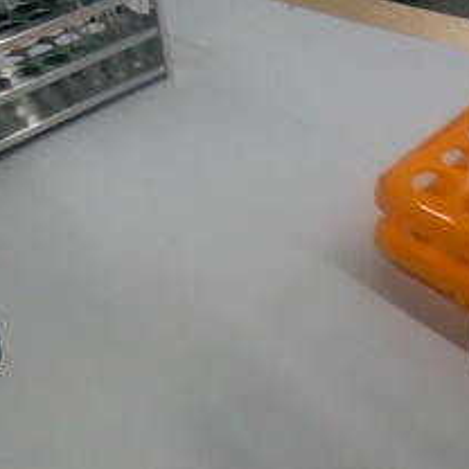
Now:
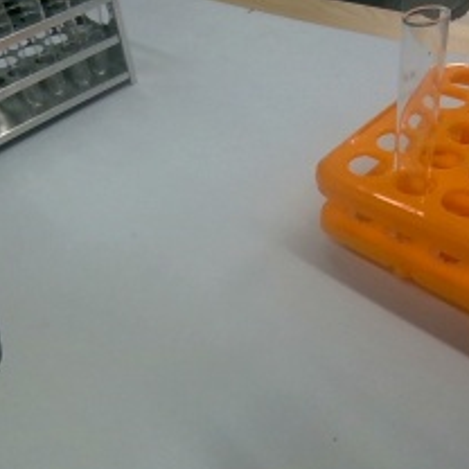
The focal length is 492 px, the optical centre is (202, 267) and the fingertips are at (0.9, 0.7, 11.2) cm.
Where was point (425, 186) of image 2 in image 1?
out of view
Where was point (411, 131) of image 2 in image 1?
out of view
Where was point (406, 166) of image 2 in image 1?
out of view
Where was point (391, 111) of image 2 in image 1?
[458, 125]
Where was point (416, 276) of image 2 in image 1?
out of view
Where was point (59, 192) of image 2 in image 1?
[91, 190]
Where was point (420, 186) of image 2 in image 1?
out of view
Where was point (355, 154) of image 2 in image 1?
[418, 169]
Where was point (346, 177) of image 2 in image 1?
[407, 193]
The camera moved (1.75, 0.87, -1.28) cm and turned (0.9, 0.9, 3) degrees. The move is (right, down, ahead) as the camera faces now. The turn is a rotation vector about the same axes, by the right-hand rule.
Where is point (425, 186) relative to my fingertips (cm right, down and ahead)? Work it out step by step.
In image 1: out of view, so can't triangulate
Depth by eye ≈ 20.6 cm
Right of the camera = (x - centre x) * depth / focal length = (425 - 202) * 20.6 / 492 = 9.3 cm
Down from the camera = (y - centre y) * depth / focal length = (186 - 267) * 20.6 / 492 = -3.4 cm
Offset = (right, down, depth) - fingertips = (9.3, -3.4, 20.6) - (0.9, 0.7, 11.2) = (8.4, -4.1, 9.4) cm
Would the fingertips close on that exact spot? no
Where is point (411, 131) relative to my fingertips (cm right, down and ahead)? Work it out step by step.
In image 1: out of view, so can't triangulate
Depth by eye ≈ 19.3 cm
Right of the camera = (x - centre x) * depth / focal length = (411 - 202) * 19.3 / 492 = 8.2 cm
Down from the camera = (y - centre y) * depth / focal length = (131 - 267) * 19.3 / 492 = -5.3 cm
Offset = (right, down, depth) - fingertips = (8.2, -5.3, 19.3) - (0.9, 0.7, 11.2) = (7.3, -6.0, 8.1) cm
Would the fingertips close on that exact spot? no
